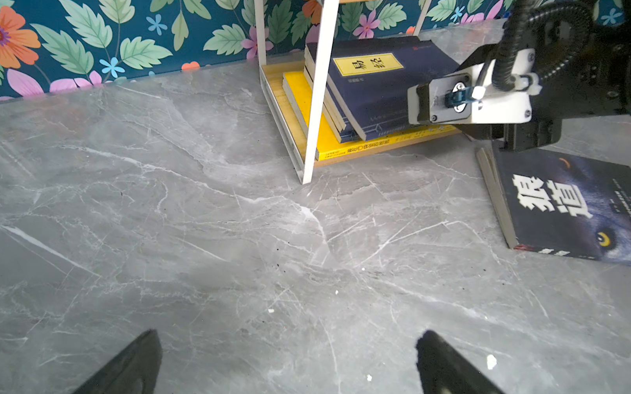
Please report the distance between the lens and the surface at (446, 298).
around 28.9 centimetres
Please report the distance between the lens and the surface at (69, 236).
around 26.3 centimetres
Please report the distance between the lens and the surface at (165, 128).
around 36.3 centimetres
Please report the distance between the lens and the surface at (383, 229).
around 32.2 centimetres
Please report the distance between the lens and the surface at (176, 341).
around 23.0 centimetres
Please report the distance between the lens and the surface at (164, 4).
around 37.9 centimetres
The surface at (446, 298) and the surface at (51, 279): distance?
around 40.3 centimetres
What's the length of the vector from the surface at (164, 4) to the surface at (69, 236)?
around 33.8 centimetres
